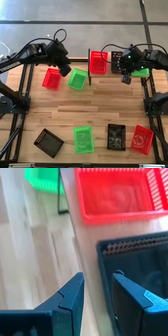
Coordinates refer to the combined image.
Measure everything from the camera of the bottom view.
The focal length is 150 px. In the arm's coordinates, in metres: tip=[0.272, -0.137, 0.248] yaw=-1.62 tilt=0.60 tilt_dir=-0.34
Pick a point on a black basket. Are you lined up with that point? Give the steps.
Black basket: pixel (151, 270)
Spot straight below the gripper: (68, 282)
Gap right in the picture ≈ 0.123 m
Gap up in the picture ≈ 0.018 m
Picture right, in the arm's axes = (cos(yaw), sin(yaw)) = (cos(-1.62), sin(-1.62)) = (-0.049, -0.999)
Picture up, in the arm's axes = (-sin(yaw), cos(yaw)) = (0.999, -0.049)
Move = gap right × picture right + gap up × picture up = 0.123 × (-0.049, -0.999) + 0.018 × (0.999, -0.049) = (0.012, -0.124) m
Goal = tip + move = (0.272, -0.137) + (0.012, -0.124) = (0.284, -0.261) m
Distance to move = √(0.012² + (-0.124)²) = 0.125 m
Lined up (within 0.02 m)? 0.125 ≥ 0.02, so no
